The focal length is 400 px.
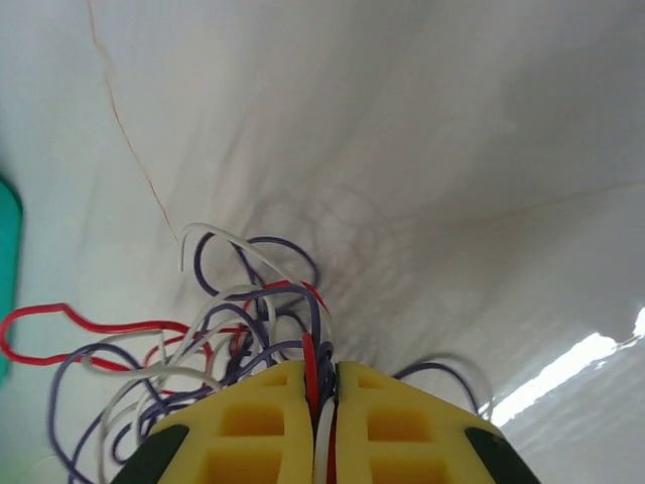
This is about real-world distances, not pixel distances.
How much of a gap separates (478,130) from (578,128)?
0.022 m

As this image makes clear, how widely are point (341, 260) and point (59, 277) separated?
0.183 meters

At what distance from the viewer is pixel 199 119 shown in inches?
5.61

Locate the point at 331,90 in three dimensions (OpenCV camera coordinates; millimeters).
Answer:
(3, -44, 115)

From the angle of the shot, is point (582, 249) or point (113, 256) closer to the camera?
point (582, 249)

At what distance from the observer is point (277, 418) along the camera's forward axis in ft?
0.230

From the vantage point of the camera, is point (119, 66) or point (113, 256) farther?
point (113, 256)

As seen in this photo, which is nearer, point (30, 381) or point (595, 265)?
point (595, 265)

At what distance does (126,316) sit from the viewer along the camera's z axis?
0.666ft

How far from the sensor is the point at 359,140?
116 millimetres

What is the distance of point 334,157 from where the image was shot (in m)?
0.121

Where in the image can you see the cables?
(231,323)

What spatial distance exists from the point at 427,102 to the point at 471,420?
0.251 ft

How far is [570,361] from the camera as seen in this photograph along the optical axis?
105mm

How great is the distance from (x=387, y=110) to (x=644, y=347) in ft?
0.288

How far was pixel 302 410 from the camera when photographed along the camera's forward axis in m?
0.068

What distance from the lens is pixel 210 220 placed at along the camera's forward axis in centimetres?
15.4

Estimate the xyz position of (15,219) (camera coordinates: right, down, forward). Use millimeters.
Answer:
(-171, -13, 219)
